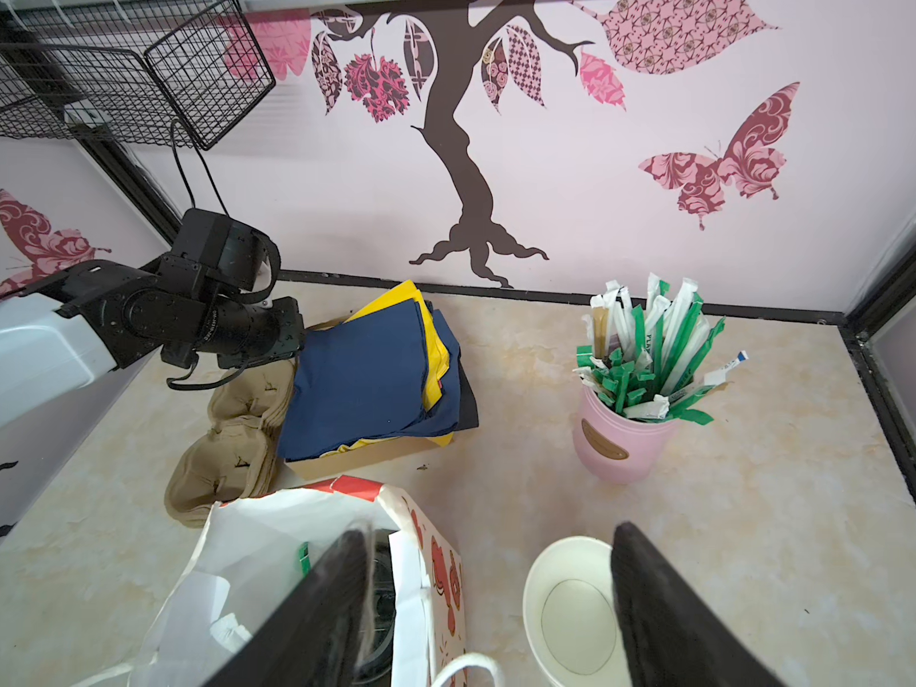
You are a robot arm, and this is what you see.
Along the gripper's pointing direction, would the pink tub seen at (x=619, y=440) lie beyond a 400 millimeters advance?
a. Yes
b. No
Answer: b. No
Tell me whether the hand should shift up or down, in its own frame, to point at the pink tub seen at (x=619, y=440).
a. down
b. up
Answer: a. down
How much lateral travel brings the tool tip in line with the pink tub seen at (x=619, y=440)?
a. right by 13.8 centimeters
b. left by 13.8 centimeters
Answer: a. right by 13.8 centimeters
